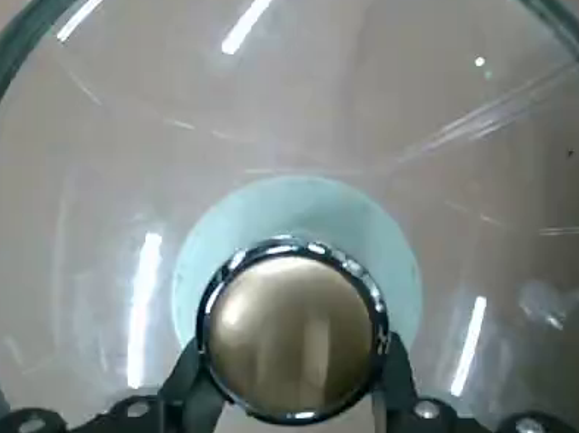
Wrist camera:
How far apart are the spot at pixel <473, 325> and the spot at pixel <373, 65> in real space, point to point? Tell me briefly.
Estimated: 4 inches.
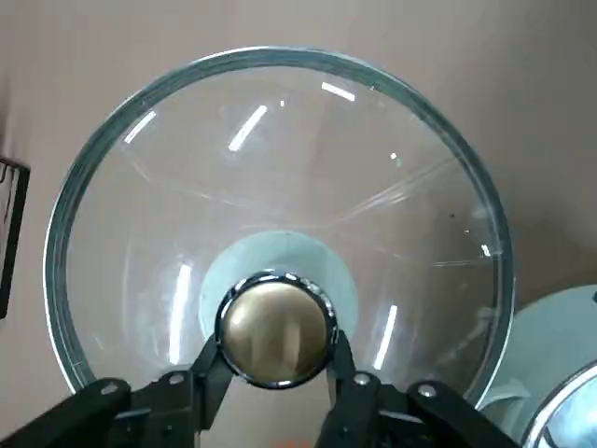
How far apart are the spot at pixel <412, 34> and the spot at pixel <230, 200> in real space, point to point? Tell me briefly.
Estimated: 11 inches.
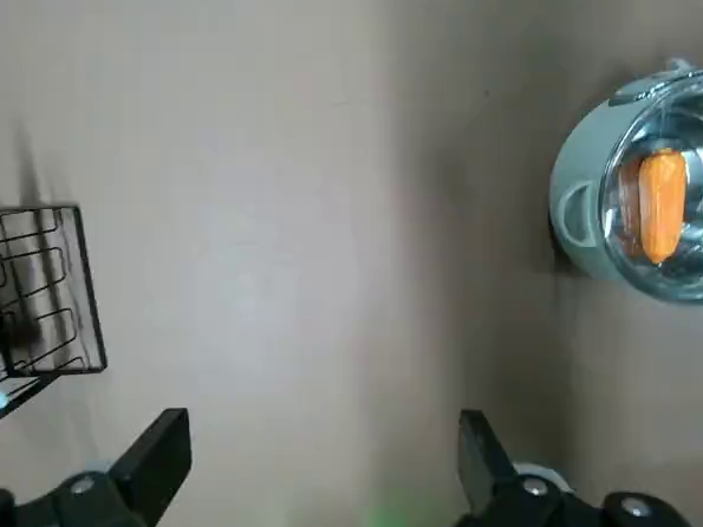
How far apart are the spot at pixel <403, 435> and the spot at pixel <355, 279> in real space, point to point? Tell me briefly.
Estimated: 10 inches.
